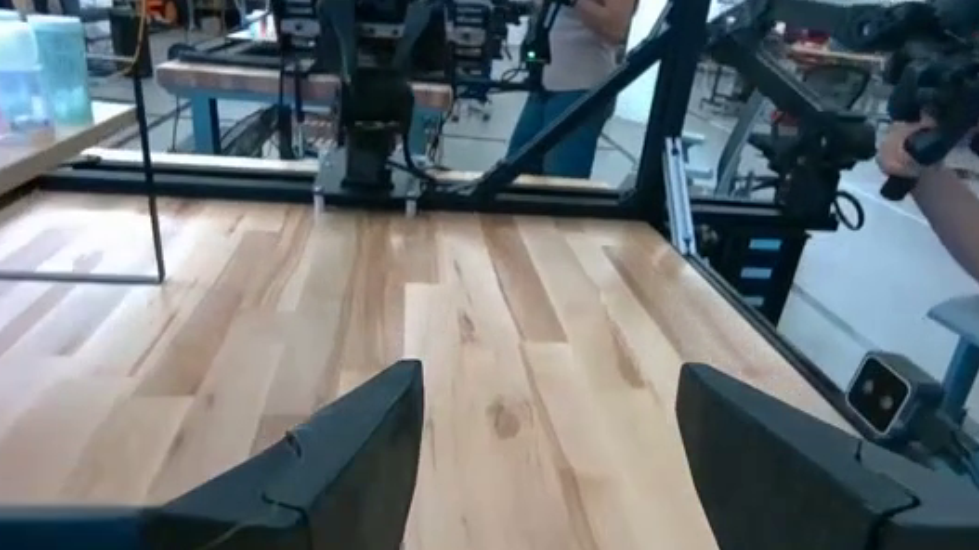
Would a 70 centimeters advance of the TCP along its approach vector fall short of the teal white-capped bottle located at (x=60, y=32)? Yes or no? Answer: No
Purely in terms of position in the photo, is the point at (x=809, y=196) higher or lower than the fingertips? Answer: Higher
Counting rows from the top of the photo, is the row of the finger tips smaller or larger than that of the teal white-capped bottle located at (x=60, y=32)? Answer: Larger
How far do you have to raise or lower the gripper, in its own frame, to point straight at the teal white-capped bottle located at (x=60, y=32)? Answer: 7.7 centimeters up
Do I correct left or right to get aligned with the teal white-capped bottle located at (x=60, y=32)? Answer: Left
